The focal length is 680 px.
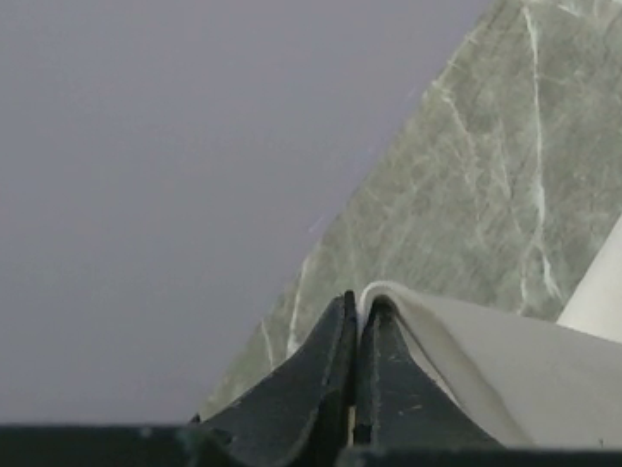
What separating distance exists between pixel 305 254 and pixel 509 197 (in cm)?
18.5

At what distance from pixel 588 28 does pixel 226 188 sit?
0.766 feet

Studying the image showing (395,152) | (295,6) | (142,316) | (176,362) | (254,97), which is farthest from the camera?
(176,362)

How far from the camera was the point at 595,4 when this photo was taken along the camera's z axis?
1.080 ft

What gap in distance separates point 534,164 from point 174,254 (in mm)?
244

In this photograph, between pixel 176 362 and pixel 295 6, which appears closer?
pixel 295 6

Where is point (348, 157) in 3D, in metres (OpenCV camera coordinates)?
(0.026, -0.050, 0.449)

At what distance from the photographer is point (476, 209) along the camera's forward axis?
0.371 m

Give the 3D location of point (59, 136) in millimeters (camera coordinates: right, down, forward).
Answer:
(-131, -51, 373)

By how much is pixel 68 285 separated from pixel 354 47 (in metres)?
0.236

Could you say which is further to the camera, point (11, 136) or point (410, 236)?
point (410, 236)

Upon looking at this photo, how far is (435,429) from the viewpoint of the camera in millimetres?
78

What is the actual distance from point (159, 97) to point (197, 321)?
0.200 meters

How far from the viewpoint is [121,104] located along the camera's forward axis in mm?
371

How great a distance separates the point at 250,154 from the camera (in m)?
0.423

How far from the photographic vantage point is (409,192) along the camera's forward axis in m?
0.418

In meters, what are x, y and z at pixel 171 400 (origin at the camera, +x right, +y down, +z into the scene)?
(-0.115, 0.140, 0.581)

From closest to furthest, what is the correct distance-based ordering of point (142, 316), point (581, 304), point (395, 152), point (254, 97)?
point (581, 304) → point (254, 97) → point (395, 152) → point (142, 316)

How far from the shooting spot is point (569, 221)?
0.322 metres

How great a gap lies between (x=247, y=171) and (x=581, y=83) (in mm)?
207

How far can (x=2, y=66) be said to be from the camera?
0.336 metres

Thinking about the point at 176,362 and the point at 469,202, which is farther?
the point at 176,362

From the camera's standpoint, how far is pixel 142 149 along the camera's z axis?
396 millimetres
